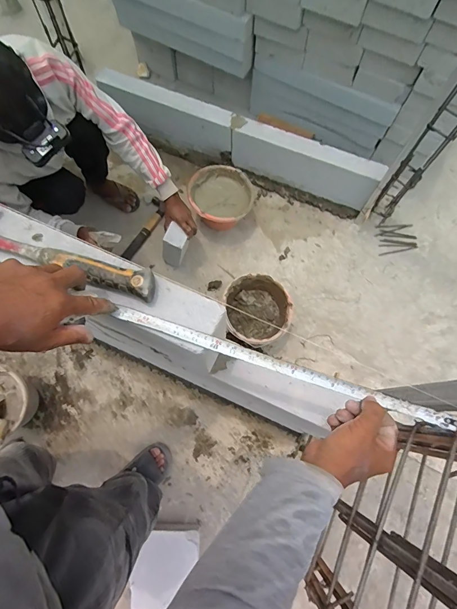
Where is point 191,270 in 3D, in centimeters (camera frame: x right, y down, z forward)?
(-15.7, -14.5, 145.5)

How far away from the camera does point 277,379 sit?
2.085 feet

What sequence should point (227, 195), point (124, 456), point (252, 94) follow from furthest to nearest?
point (252, 94)
point (227, 195)
point (124, 456)

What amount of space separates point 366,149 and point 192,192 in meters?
0.81

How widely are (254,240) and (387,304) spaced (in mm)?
600

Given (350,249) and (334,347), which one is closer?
(334,347)

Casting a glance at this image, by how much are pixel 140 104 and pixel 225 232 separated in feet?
2.00

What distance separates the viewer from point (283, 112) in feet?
5.12

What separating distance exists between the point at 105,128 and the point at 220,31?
2.032ft

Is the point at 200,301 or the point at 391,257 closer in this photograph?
the point at 200,301

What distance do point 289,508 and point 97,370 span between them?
1.11 meters

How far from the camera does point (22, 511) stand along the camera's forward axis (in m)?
0.41

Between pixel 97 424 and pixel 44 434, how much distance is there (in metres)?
0.19

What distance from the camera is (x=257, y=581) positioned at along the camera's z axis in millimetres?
294

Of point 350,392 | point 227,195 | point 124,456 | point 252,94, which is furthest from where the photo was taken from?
point 252,94

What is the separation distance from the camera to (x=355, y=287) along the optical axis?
1390mm

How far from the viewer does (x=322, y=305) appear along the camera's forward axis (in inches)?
53.34

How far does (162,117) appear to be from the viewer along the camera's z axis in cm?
141.5

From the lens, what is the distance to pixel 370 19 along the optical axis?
1.07m

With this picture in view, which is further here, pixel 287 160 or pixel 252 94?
pixel 252 94

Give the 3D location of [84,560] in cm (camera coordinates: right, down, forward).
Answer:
(-18.3, 32.6, 43.6)

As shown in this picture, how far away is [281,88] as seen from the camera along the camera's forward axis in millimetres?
1457

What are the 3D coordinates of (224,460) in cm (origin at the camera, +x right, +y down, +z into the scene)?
(-1.3, 53.5, 117.9)
